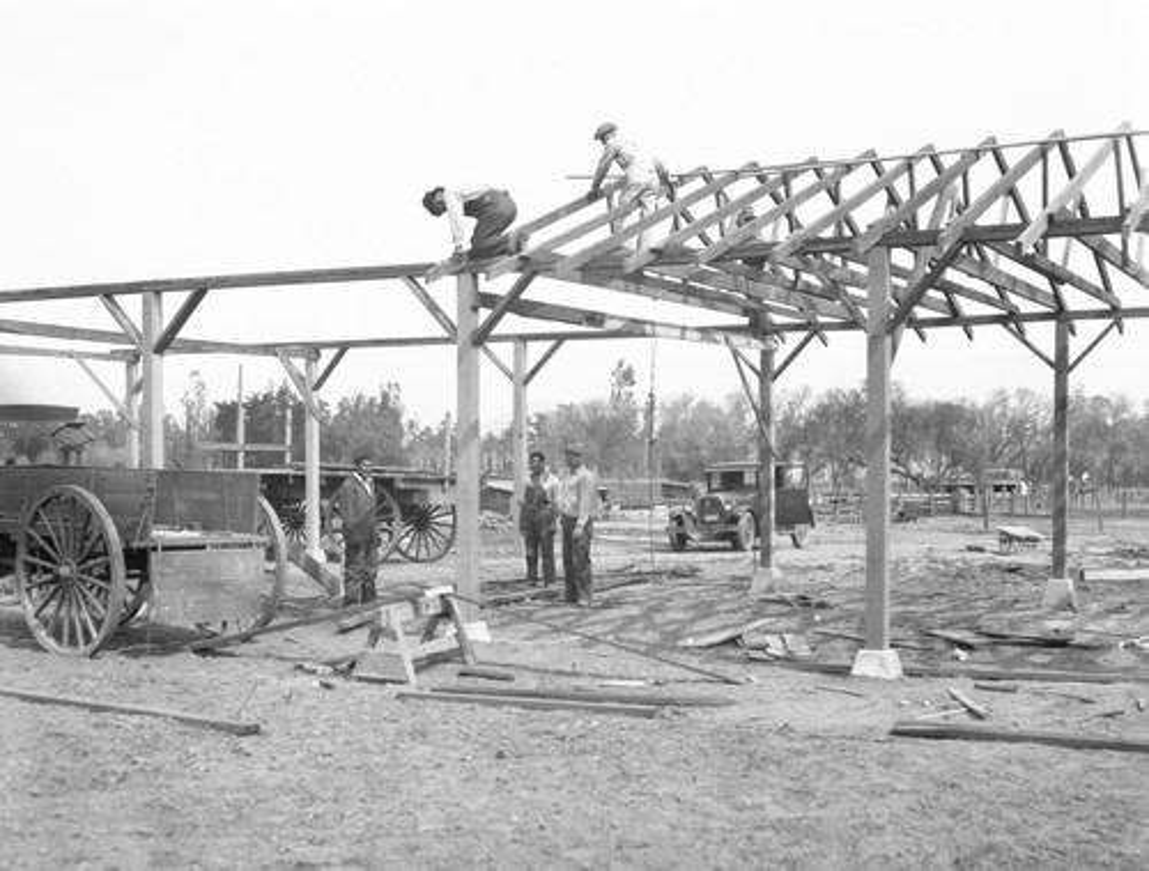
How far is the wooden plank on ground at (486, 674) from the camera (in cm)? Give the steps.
Edges: (458, 671), (514, 676)
Real span: about 40.4 cm
Apparent span = sqrt((514 - 458)^2 + (676 - 671)^2) = 56 px
Focal length: about 1340 px
Distance = focal length * real span / apparent span = 1340 * 40.4 / 56 = 966.7 cm
